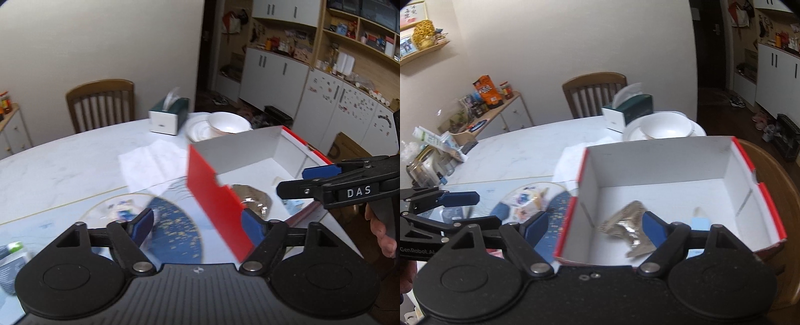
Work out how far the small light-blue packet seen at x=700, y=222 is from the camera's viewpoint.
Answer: The distance from the camera to the small light-blue packet seen at x=700, y=222 is 0.249 m.
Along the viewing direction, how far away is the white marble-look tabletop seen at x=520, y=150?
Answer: The z-distance from the camera to the white marble-look tabletop seen at x=520, y=150 is 0.614 m.
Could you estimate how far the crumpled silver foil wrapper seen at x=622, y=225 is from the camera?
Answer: The picture puts the crumpled silver foil wrapper seen at x=622, y=225 at a depth of 0.270 m.
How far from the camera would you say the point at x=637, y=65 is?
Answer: In camera coordinates, the point at x=637, y=65 has a depth of 1.049 m.
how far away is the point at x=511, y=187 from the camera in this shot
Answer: The point at x=511, y=187 lies at roughly 0.470 m from the camera.
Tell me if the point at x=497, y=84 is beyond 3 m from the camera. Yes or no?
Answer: no
